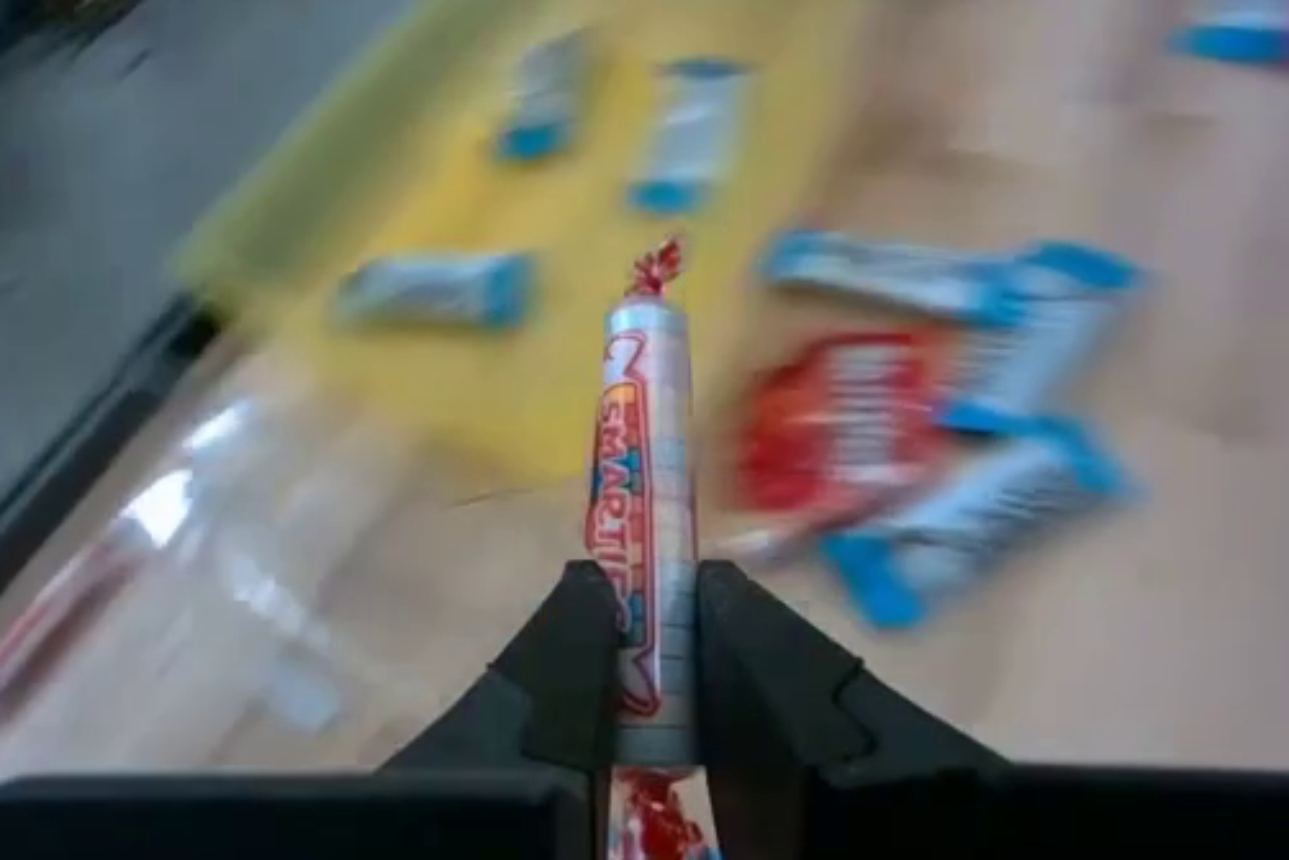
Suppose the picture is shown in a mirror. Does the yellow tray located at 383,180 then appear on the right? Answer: Yes
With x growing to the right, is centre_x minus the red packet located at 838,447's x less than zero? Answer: Yes
